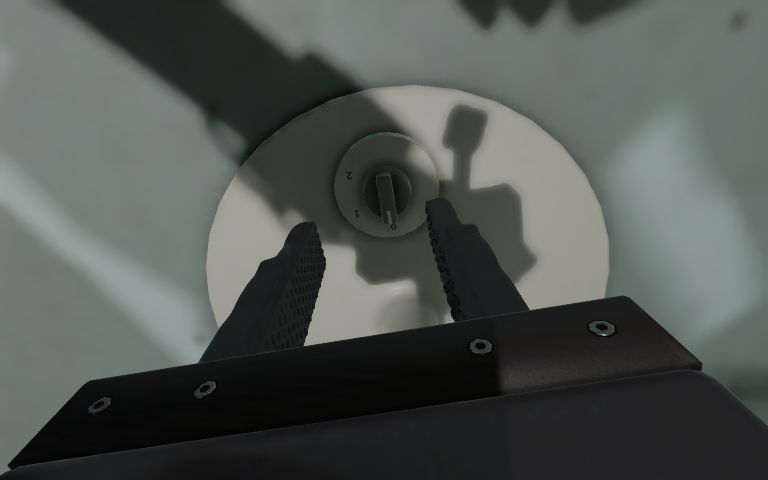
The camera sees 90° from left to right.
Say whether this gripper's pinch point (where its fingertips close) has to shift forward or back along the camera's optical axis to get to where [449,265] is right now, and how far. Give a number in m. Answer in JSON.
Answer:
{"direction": "back", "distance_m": 0.067}

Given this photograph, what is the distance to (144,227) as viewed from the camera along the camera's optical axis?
1.006 ft

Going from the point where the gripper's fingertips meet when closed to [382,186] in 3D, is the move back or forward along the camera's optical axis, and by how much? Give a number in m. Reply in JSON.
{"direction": "forward", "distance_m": 0.042}

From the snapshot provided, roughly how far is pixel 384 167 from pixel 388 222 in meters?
0.036

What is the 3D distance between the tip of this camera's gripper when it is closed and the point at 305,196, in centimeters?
10.4

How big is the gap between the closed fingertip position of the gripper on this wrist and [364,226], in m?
0.081

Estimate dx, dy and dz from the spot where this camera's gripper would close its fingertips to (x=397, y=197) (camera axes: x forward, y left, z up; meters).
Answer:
(0.056, -0.013, 0.024)

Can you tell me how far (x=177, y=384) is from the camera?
7.3cm

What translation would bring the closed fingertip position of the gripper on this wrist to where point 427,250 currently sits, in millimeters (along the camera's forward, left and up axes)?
(90, -36, -11)

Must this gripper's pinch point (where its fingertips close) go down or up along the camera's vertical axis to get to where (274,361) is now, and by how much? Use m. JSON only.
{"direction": "down", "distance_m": 0.026}

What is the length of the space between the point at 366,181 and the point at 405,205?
0.029m

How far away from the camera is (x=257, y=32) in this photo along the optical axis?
0.826ft

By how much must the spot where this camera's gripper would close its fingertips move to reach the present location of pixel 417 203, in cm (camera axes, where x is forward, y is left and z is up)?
(7.4, -2.7, 2.2)

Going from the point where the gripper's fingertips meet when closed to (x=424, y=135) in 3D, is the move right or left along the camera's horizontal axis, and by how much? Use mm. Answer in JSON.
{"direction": "right", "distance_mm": 32}

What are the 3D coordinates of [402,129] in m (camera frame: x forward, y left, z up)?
(0.257, -0.012, 0.074)

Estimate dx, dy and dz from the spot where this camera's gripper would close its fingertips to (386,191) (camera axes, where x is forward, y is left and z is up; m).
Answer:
(0.043, -0.006, 0.026)

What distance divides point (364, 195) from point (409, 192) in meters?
0.028

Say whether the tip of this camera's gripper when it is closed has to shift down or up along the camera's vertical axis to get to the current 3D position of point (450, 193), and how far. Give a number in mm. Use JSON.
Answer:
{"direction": "up", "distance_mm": 29}

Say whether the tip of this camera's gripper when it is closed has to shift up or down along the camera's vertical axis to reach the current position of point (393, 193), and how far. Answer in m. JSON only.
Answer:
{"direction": "up", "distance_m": 0.025}

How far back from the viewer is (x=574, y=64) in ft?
0.849
